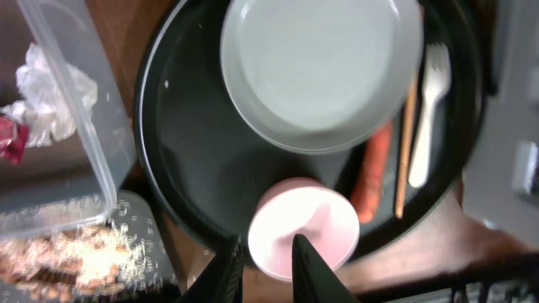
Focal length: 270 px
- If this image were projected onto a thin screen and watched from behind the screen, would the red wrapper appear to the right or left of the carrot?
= right
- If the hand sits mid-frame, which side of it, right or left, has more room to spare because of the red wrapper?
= right
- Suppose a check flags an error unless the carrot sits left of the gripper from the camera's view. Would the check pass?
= no
